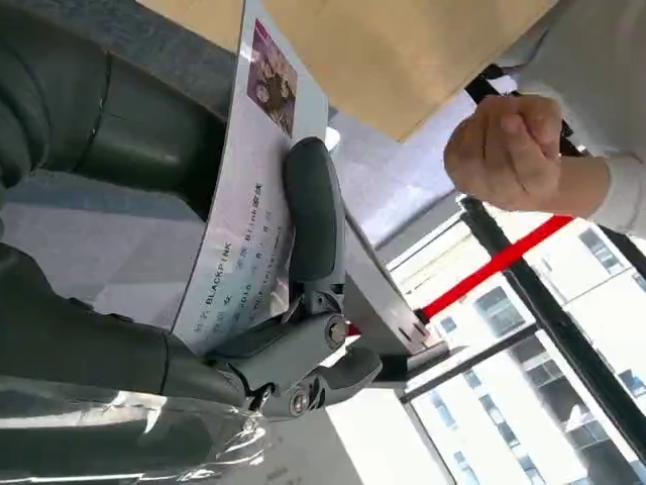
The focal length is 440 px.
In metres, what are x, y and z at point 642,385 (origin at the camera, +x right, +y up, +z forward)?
(1.969, -0.884, 2.746)

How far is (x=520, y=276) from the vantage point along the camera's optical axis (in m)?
3.124

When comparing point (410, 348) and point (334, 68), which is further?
point (410, 348)

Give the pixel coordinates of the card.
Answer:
[248,207]

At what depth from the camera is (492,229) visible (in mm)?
3502

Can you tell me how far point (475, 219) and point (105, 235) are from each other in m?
2.793

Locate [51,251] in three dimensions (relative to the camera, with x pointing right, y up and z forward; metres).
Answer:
(-1.019, -0.032, 1.590)

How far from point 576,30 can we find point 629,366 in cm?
278.2

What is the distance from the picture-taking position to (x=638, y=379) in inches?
108.57

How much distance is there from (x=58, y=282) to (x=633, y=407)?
327.2 centimetres

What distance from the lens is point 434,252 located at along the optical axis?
3.716 m

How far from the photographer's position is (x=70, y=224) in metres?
1.530

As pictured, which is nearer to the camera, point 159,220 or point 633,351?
point 159,220

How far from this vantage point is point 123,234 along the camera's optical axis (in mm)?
1736

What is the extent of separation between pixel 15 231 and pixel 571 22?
1630mm

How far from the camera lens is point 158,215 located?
5.797 ft

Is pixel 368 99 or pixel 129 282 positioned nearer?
pixel 368 99

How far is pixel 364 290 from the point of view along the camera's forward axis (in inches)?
49.84
